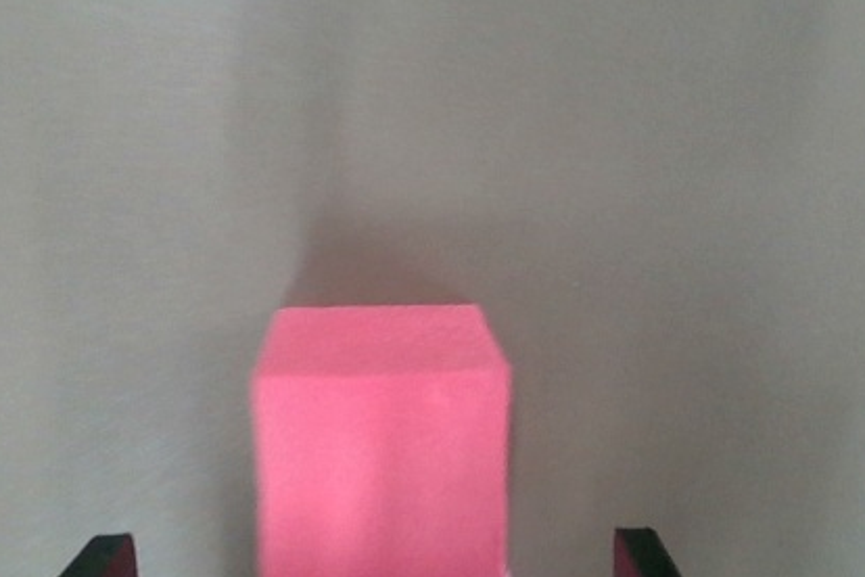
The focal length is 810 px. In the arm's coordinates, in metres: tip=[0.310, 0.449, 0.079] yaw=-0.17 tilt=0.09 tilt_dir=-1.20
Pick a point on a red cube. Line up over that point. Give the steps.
Red cube: at (377, 456)
Going straight down, the gripper lands at: (376, 484)
Gap right in the image ≈ 0.000 m
Gap up in the image ≈ 0.007 m
Image right, in the arm's axes = (cos(yaw), sin(yaw)) = (cos(-0.17), sin(-0.17)) = (0.986, -0.169)
Image up, in the arm's axes = (-sin(yaw), cos(yaw)) = (0.169, 0.986)
Move = gap right × image right + gap up × image up = 0.000 × (0.986, -0.169) + 0.007 × (0.169, 0.986) = (0.001, 0.007) m
Goal = tip + move = (0.310, 0.449) + (0.001, 0.007) = (0.311, 0.456) m
Length of the move = √(0.001² + 0.007²) = 0.007 m
Lined up to begin with (within 0.02 m)? 0.007 < 0.02, so yes
